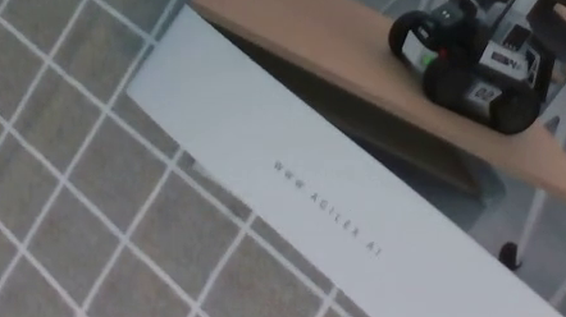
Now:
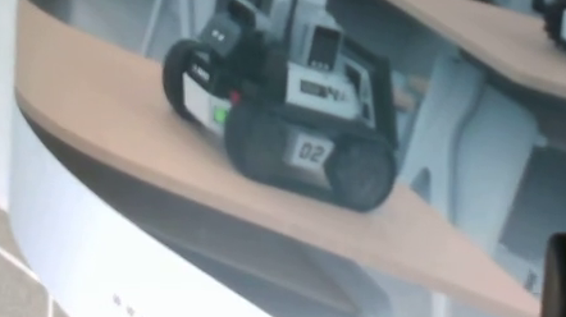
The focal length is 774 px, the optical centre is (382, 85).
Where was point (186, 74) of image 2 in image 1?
[411, 31]
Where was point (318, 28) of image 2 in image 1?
[517, 26]
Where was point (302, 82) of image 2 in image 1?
[494, 53]
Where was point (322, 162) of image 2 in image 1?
[489, 101]
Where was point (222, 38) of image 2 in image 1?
[448, 16]
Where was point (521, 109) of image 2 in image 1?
out of view
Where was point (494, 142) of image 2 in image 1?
out of view
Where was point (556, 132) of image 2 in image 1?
out of view
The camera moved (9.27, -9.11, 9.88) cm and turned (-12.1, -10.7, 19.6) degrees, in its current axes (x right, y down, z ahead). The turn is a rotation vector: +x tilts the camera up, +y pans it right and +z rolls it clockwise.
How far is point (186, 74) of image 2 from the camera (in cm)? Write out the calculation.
Same point in image 1: (411, 31)
Lens distortion: small
Corrected for the turn = (411, 31) rotated by (12.1, 10.7, -19.6) degrees = (510, -171)
Shift in x = 510 - 186 = 324 px
Pixels from centre = 510 - 382 = 128 px
Depth = (focal length × move right - pixels from centre × move ahead) / shift = (774 × 9.27 - 128 × 9.88) / 324 = (7174.98 - 1264.64) / 324 = 5910.34 / 324 = 18.2 cm
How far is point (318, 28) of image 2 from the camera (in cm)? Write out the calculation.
Same point in image 1: (517, 26)
Lens distortion: small
Corrected for the turn = (517, 26) rotated by (12.1, 10.7, -19.6) degrees = (620, -221)
Shift in x = 620 - 318 = 302 px
Pixels from centre = 620 - 382 = 238 px
Depth = (focal length × move right - pixels from centre × move ahead) / shift = (774 × 9.27 - 238 × 9.88) / 302 = (7174.98 - 2351.44) / 302 = 4823.54 / 302 = 16.0 cm
